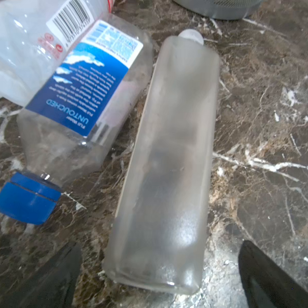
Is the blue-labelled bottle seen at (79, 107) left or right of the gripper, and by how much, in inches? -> left: 1.9
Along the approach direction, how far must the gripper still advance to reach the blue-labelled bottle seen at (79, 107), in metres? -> 0.048
